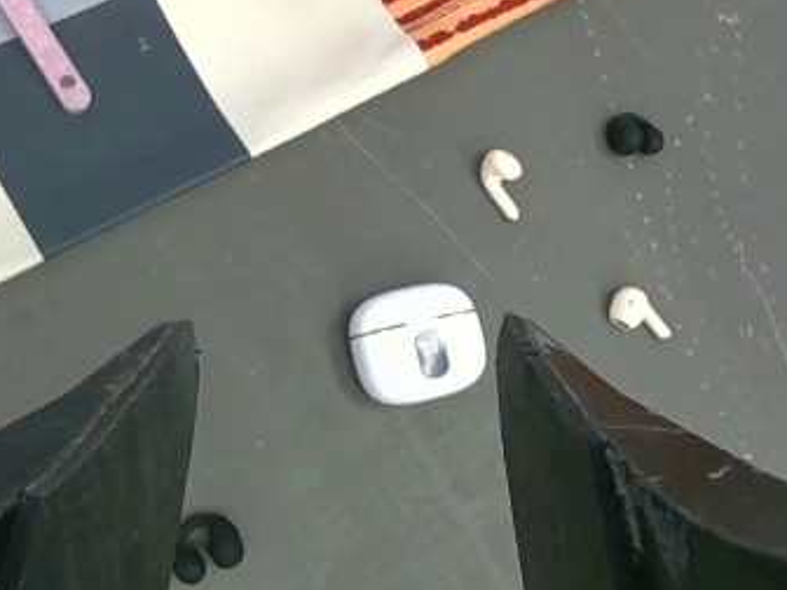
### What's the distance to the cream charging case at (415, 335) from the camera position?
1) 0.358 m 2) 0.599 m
1) 0.358 m

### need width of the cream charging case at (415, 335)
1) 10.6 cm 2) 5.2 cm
2) 5.2 cm

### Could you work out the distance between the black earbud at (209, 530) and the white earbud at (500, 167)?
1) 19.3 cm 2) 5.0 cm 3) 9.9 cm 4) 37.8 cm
1) 19.3 cm

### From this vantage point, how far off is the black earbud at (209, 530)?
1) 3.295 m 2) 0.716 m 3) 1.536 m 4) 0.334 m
4) 0.334 m

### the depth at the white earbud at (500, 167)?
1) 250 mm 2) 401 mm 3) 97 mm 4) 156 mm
2) 401 mm

